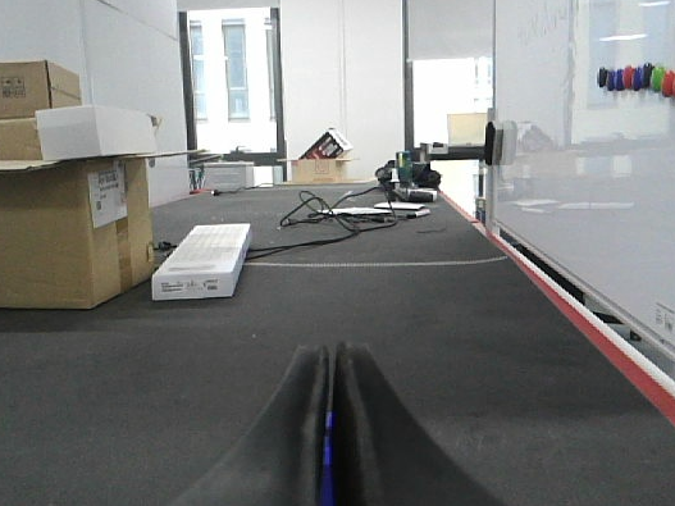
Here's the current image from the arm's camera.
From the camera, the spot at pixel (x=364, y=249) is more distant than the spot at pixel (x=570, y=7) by 0.482 meters.
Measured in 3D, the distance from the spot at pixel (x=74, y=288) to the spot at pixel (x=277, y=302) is 0.331 meters.
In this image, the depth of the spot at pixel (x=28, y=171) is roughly 0.911 meters.
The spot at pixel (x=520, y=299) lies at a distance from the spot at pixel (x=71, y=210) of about 0.738 meters.
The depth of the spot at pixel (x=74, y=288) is 1.045 meters.
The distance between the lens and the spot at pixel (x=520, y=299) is 1.041 meters.
